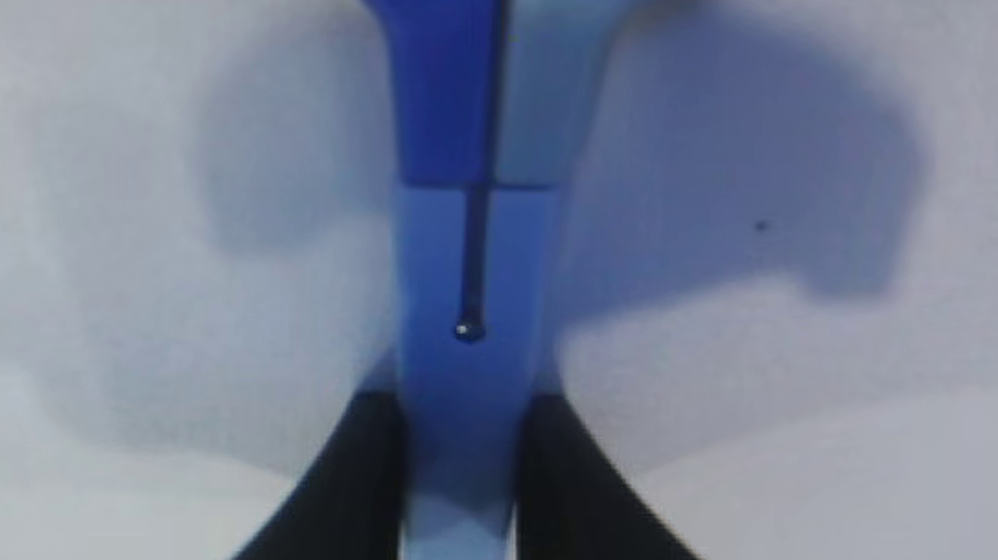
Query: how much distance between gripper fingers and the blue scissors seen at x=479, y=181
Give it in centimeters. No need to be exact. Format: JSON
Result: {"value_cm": 5}
